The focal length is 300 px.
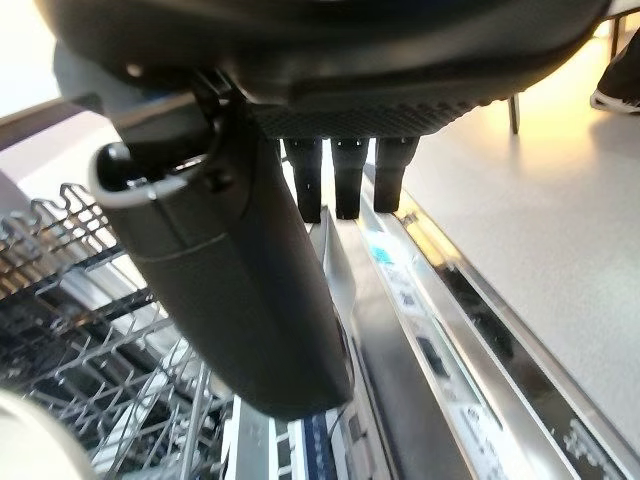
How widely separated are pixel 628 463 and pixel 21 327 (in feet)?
1.803

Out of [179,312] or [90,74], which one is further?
[179,312]

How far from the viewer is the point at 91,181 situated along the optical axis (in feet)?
0.195

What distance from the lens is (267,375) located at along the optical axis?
0.083m

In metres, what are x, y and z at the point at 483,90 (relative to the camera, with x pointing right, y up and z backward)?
(0.033, 0.032, -0.061)

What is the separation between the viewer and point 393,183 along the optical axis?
0.147 meters

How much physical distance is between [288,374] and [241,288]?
3.5cm

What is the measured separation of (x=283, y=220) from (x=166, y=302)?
3.3 centimetres

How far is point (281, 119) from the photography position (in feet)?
0.232

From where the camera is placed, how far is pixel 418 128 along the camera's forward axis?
0.078 metres

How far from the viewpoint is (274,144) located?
7.1cm

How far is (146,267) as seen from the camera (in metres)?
0.065

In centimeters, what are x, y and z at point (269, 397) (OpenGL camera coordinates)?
(-1.5, -4.4, -8.9)

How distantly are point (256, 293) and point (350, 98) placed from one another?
0.150 ft

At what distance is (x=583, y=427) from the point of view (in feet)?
0.431

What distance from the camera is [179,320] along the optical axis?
0.242 feet

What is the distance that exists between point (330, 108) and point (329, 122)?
0.010 m

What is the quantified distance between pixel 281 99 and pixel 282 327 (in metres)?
0.052

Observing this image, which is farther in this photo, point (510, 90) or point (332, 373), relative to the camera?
point (332, 373)

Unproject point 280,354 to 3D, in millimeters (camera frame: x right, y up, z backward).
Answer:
(-10, -28, -80)

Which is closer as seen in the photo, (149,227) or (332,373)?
(149,227)
